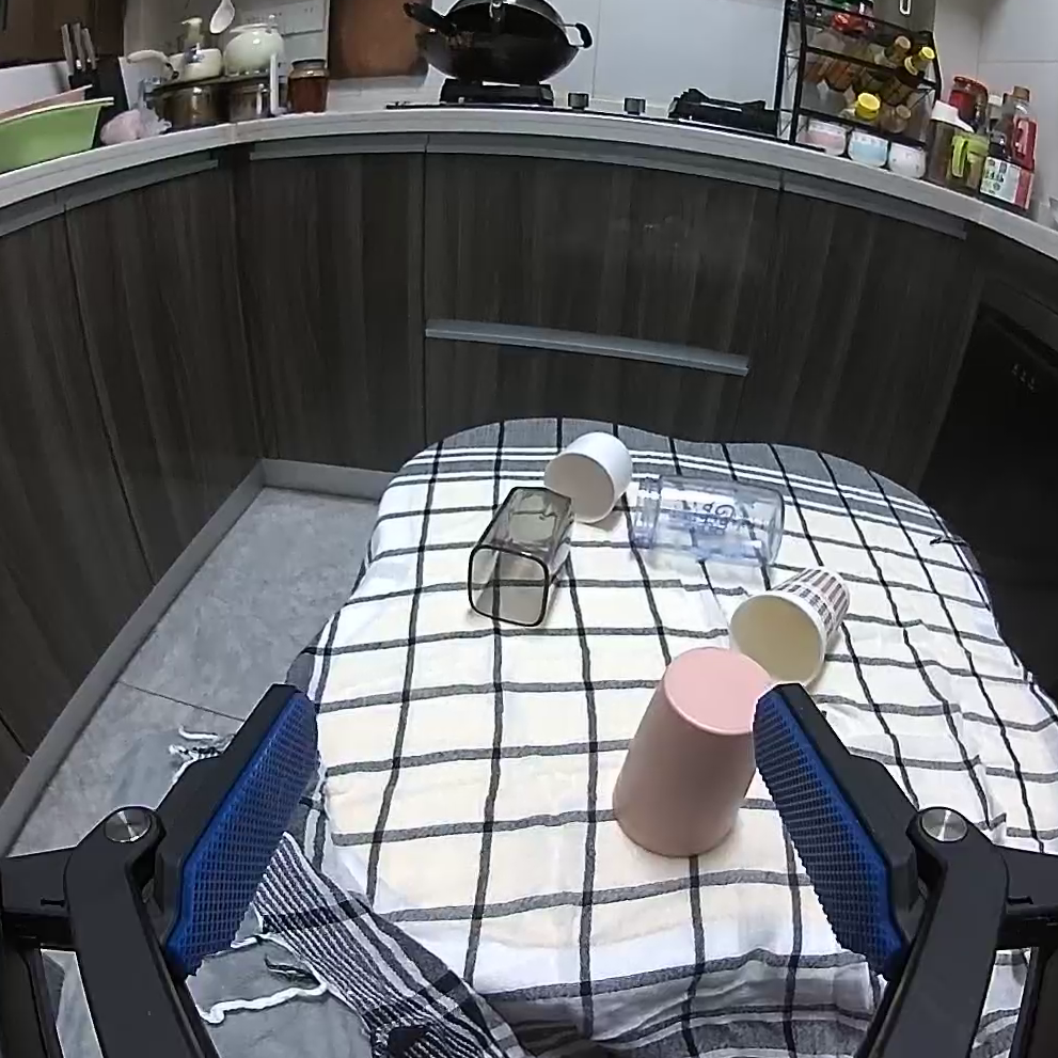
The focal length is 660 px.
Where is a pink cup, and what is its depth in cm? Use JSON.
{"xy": [688, 770], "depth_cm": 29.2}
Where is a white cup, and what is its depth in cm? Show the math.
Position in the image: (593, 471)
Opposite edges: (567, 446), (617, 500)
Apparent size = sqrt((617 - 567)^2 + (500 - 446)^2) = 74 px
True size: about 6.4 cm
Depth = focal length * true size / apparent size = 660 * 6.4 / 74 = 57.1 cm
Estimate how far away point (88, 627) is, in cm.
84.2
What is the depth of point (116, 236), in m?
0.77
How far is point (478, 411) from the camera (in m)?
1.26
